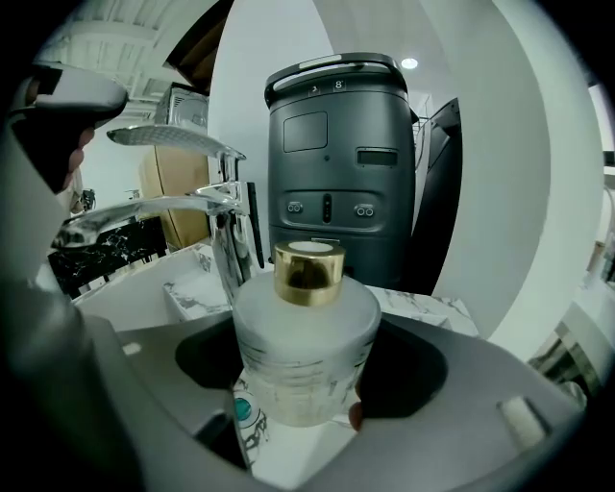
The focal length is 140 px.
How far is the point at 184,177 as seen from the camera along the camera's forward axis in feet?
1.468

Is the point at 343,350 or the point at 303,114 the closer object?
the point at 343,350

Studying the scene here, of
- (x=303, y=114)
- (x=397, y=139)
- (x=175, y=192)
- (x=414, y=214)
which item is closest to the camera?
(x=397, y=139)

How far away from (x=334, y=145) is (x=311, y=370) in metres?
0.481

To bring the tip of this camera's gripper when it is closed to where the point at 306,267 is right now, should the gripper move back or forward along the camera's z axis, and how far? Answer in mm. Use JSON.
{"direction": "back", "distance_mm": 52}

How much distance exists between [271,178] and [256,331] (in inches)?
22.08

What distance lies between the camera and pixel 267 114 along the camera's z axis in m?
0.641

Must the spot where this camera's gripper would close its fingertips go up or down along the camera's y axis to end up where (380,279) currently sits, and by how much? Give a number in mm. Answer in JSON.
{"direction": "down", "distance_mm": 72}

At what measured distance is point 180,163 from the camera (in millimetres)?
420

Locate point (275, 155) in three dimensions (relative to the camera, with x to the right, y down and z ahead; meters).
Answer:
(-0.117, -0.317, 0.480)

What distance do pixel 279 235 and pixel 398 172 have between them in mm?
452

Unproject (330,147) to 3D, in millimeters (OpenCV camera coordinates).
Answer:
(67, -283, 388)

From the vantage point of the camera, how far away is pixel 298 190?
46.9cm

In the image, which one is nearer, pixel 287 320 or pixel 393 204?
pixel 287 320

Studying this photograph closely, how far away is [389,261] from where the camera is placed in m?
0.433

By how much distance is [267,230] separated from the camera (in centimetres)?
80.2

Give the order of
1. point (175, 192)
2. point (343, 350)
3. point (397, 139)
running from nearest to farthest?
point (343, 350), point (397, 139), point (175, 192)

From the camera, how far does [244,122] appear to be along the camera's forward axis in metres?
0.532

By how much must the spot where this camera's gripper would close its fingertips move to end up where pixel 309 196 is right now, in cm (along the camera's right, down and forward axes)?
(1.5, -20.0, 35.1)

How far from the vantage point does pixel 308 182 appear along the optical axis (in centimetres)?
44.4

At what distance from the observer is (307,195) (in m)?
0.461

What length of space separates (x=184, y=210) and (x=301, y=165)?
0.510 metres

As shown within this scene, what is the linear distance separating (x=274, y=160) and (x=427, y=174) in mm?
722

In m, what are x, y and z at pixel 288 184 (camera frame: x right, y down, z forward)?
(-0.064, -0.199, 0.477)

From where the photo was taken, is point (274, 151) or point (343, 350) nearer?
point (343, 350)

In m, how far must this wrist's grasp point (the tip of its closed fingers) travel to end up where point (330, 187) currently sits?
0.394

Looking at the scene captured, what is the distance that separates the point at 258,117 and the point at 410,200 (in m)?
0.791
